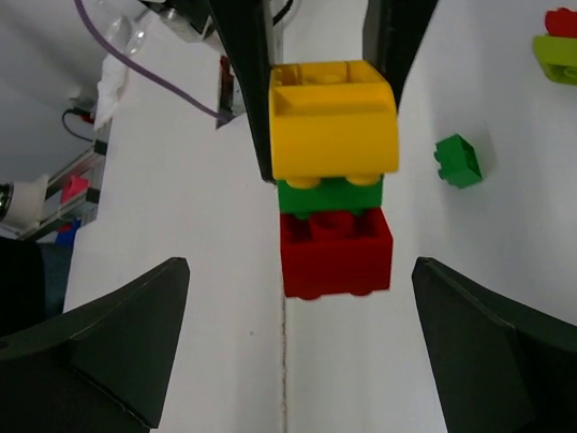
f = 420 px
Question: Of the green brick @ <336, 194> or the green lego @ <574, 61>, which would a right-moving sweep hit last?
Answer: the green lego

Question: If you listed the objects in the order a Hebrew reader scans a line, which comes last, the green brick @ <336, 194> or the green lego @ <574, 61>?
Answer: the green brick

Question: Suppose someone stood far beyond both objects, looking straight back toward the camera. Which would be nearer to them, the green lego @ <574, 61> or the green brick @ <336, 194>?
Answer: the green lego

Question: If the photo is revealed on screen with a downward wipe, which of the green brick @ <336, 194> or the green lego @ <574, 61> shows up first?
Answer: the green lego

